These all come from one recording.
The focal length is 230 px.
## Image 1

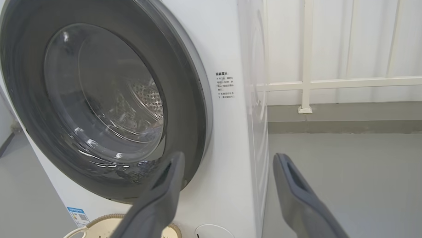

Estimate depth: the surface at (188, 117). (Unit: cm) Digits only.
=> 37.3
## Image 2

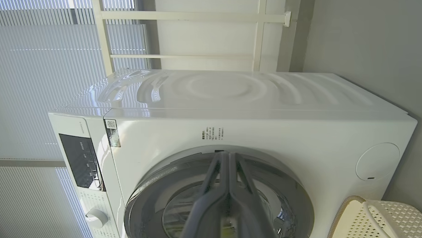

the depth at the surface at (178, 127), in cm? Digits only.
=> 45.7
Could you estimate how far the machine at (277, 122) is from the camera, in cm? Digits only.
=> 44.3
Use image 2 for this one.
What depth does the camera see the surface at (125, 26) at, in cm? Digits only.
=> 107.6
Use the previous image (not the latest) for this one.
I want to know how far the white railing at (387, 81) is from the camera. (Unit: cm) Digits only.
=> 93.1
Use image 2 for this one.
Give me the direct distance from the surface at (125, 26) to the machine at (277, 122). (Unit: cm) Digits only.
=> 93.9
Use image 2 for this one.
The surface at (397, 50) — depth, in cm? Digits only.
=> 50.8
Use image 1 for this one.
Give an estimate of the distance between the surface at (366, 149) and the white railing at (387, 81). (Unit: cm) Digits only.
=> 32.7
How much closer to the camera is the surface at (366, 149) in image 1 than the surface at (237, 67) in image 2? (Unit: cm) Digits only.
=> 26.2
